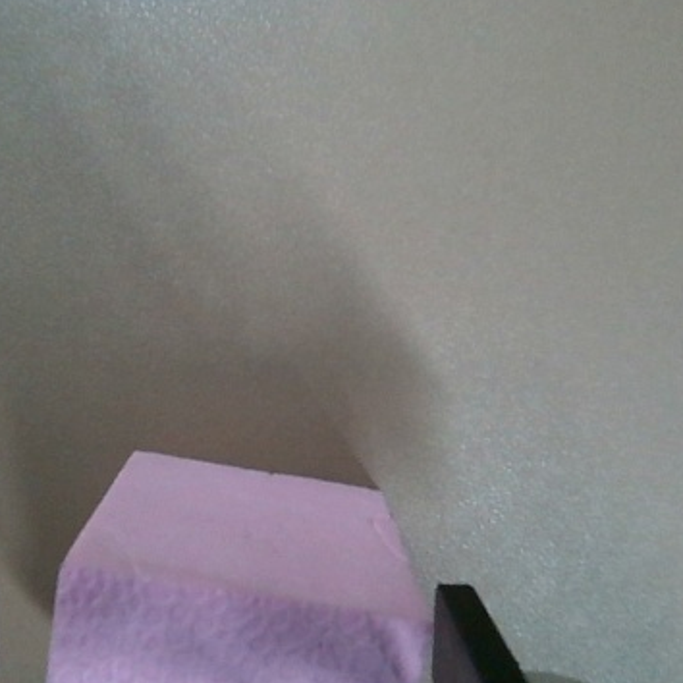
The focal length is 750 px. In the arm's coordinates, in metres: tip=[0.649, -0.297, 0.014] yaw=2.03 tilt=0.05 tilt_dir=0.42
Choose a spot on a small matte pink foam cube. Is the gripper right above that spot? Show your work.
Small matte pink foam cube: at (242, 629)
Going straight down, the gripper lands at: (215, 620)
Gap right in the picture ≈ 0.008 m
Gap up in the picture ≈ 0.022 m
Picture right, in the arm's axes = (cos(yaw), sin(yaw)) = (cos(2.03), sin(2.03)) = (-0.443, 0.896)
Picture up, in the arm's axes = (-sin(yaw), cos(yaw)) = (-0.896, -0.443)
Move = gap right · picture right + gap up · picture up = 0.008 · (-0.443, 0.896) + 0.022 · (-0.896, -0.443) = (-0.023, -0.003) m
New position = tip + move = (0.649, -0.297) + (-0.023, -0.003) = (0.626, -0.300) m
Distance to move = √((-0.023)² + (-0.003)²) = 0.023 m
Lined up (within 0.02 m)? 0.023 ≥ 0.02, so no
